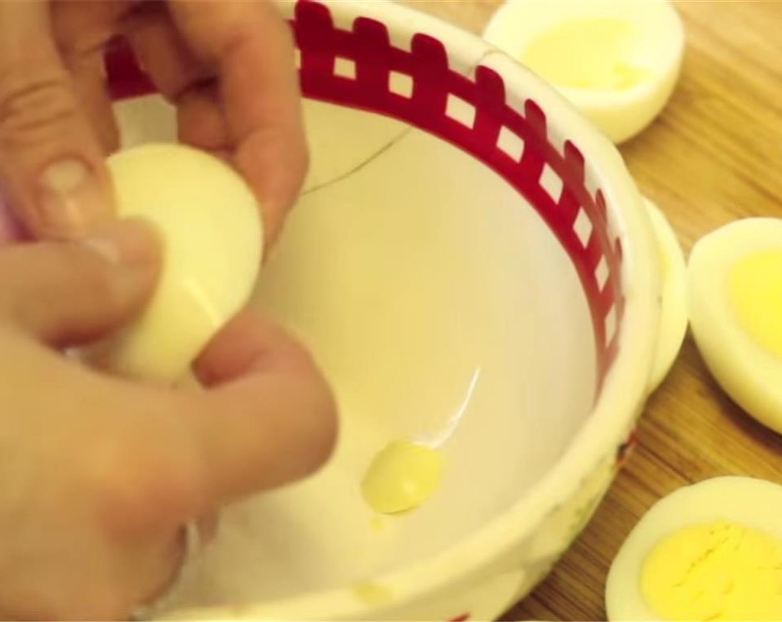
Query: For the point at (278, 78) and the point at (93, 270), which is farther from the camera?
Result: point at (278, 78)
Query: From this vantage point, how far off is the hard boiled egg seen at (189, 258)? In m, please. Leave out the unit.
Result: 0.358
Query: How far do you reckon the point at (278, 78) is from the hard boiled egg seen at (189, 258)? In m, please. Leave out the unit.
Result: 0.059
